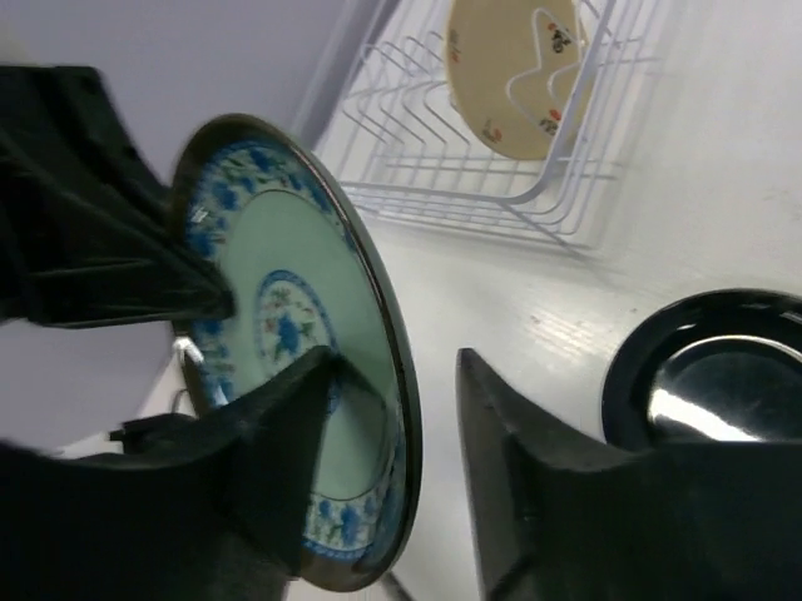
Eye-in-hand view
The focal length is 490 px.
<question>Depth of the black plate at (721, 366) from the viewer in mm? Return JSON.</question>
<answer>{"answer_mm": 302}</answer>
